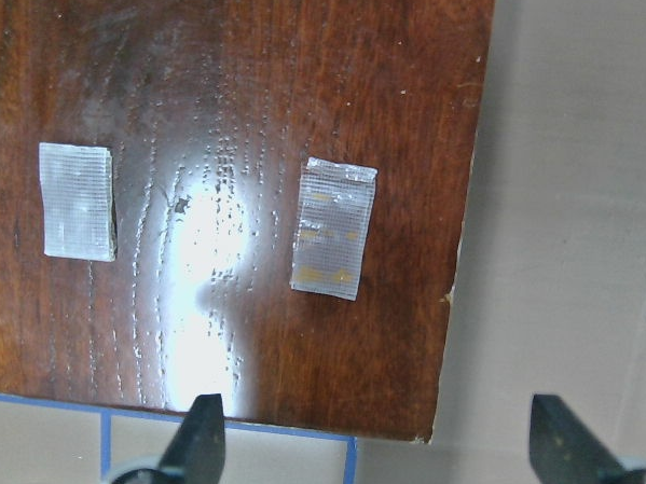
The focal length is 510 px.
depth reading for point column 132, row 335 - 24.8 centimeters
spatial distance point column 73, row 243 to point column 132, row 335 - 5.2 centimeters
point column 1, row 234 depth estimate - 24.2 centimeters
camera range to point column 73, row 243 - 23.7 centimeters
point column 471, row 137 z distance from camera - 22.0 centimeters
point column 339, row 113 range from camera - 22.3 centimeters
